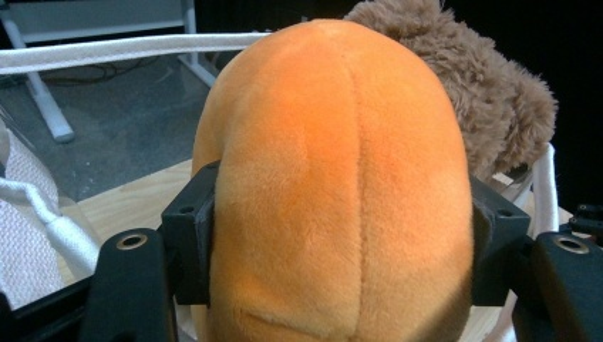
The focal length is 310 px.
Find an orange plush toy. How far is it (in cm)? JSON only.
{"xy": [334, 187], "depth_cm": 6.4}
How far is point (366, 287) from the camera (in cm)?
6.3
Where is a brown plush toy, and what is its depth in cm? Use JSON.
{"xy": [485, 79], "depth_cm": 16.3}
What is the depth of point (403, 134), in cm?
6.7
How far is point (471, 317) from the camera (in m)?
0.311
